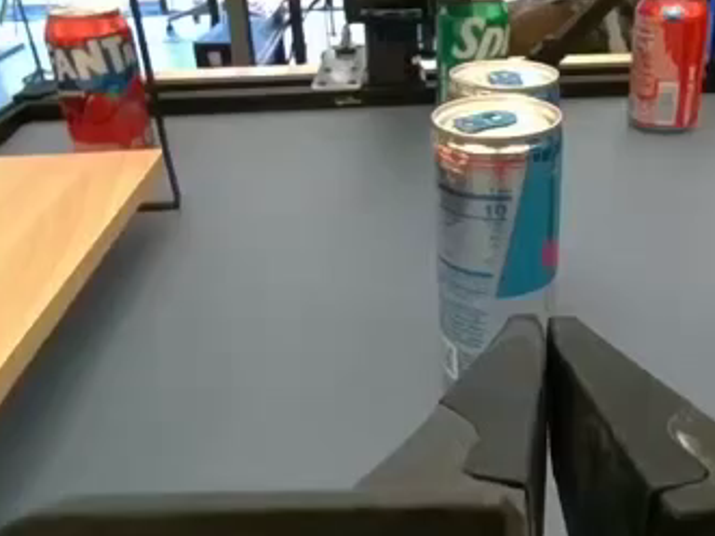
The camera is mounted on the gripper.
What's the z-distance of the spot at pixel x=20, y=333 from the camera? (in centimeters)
34.2 cm
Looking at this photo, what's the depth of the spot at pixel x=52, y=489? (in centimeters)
31.8 cm
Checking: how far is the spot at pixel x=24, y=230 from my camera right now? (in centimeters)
43.2 cm
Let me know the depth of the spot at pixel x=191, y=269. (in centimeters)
46.9 cm
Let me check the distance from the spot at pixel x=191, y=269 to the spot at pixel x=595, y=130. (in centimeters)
38.2 cm
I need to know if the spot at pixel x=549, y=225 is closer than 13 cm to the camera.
no
